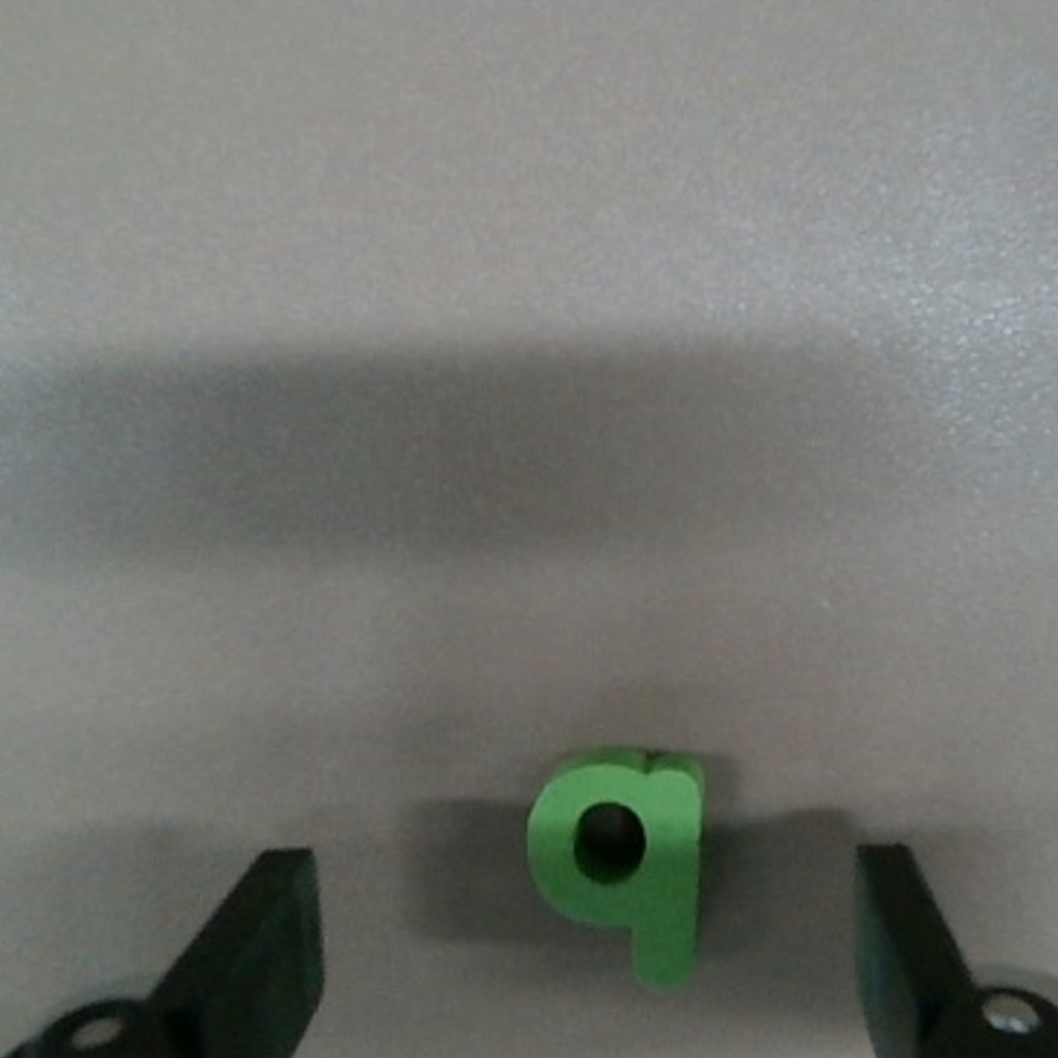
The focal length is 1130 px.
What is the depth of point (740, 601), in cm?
15.9
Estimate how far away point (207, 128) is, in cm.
15.7
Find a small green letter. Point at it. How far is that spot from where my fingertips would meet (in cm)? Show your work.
Where the fingertips would meet: pixel (587, 883), depth: about 16.4 cm
Small green letter: pixel (613, 830), depth: about 16.4 cm
Forward = object depth - fingertip depth = 16.4 - 16.4 = 0.0 cm
Right of the fingertips: about 0.4 cm
Down from the fingertips: about -0.7 cm
Distance = sqrt(forward^2 + right^2 + down^2) = sqrt(0.0^2 + 0.4^2 + (-0.7)^2) = 0.8 cm
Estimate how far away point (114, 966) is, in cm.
16.8
